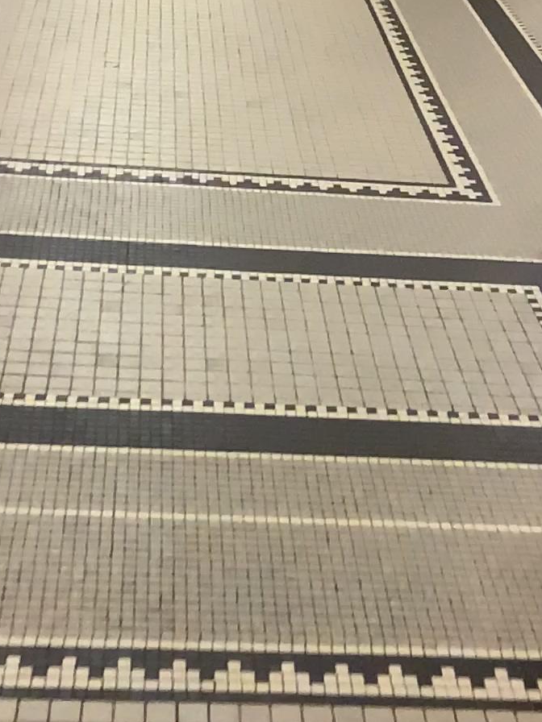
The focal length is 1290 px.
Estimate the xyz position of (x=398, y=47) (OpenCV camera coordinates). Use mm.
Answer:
(434, -1074, 4394)

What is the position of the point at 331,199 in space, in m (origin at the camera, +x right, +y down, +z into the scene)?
(0.16, -0.42, 3.32)

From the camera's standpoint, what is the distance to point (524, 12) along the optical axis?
16.0 ft

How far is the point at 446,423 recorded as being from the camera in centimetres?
250

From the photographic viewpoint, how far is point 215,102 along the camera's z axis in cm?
382

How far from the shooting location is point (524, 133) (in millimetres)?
3861

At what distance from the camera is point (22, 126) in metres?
3.52

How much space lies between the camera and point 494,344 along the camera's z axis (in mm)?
2771

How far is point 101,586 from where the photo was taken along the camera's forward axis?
2011 millimetres

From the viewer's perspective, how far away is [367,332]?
2756 mm

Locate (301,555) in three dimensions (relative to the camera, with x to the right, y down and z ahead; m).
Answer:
(0.05, 0.32, 2.13)

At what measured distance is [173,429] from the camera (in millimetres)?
2372

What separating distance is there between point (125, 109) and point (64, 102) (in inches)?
6.9
